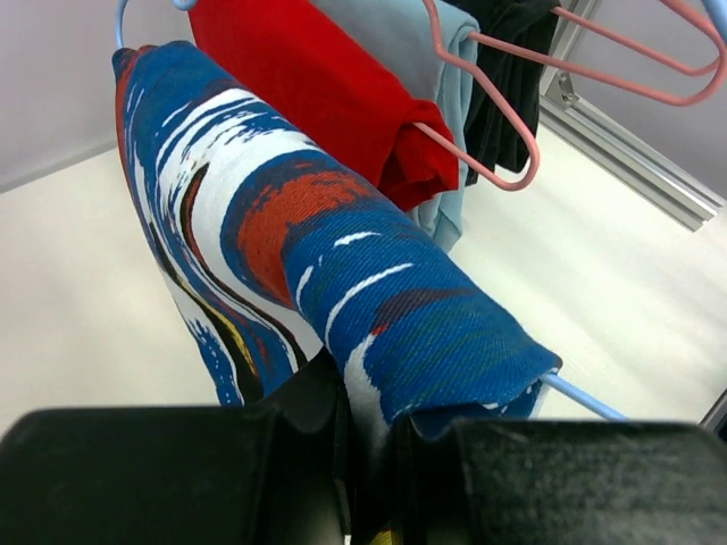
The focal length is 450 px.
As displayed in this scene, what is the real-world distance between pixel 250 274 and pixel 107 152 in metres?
0.564

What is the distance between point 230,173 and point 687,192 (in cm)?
67.5

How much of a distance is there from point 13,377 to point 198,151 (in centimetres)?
42.0

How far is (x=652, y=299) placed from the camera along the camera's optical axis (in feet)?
1.788

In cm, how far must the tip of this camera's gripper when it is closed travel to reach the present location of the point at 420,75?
21.0

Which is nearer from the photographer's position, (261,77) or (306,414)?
(306,414)

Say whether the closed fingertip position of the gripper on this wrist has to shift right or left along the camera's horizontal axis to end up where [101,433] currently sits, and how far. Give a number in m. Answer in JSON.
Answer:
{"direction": "left", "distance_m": 0.021}

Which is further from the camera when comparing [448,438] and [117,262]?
[117,262]

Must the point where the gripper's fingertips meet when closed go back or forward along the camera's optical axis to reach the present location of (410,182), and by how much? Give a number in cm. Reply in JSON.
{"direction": "forward", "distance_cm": 13.2}

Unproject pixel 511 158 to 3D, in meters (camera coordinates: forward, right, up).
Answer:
(0.471, 0.152, 0.122)

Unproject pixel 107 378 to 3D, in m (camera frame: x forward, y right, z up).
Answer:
(0.435, -0.259, -0.104)

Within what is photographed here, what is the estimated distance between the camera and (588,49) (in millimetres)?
724

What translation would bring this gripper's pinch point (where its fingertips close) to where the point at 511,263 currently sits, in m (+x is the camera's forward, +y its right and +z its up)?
(0.402, 0.176, 0.031)

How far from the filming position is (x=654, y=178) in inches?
24.45

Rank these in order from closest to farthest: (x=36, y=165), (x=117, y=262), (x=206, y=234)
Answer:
(x=206, y=234) → (x=117, y=262) → (x=36, y=165)

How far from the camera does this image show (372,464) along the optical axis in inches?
3.40

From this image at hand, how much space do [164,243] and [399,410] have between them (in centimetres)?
14.5

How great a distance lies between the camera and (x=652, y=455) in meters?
0.032

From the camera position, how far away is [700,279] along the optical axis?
56.8 centimetres

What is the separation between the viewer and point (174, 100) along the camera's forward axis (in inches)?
6.99

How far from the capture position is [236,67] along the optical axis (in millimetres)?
338

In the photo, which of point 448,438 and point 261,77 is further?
point 261,77

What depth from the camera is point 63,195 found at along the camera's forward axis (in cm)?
54.0

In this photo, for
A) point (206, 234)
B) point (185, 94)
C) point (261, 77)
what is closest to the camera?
point (206, 234)

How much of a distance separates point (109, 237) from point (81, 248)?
3.2cm

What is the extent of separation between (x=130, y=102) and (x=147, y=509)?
0.726 ft

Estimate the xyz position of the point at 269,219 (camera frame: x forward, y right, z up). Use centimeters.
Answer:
(12.4, -2.8, 1.5)
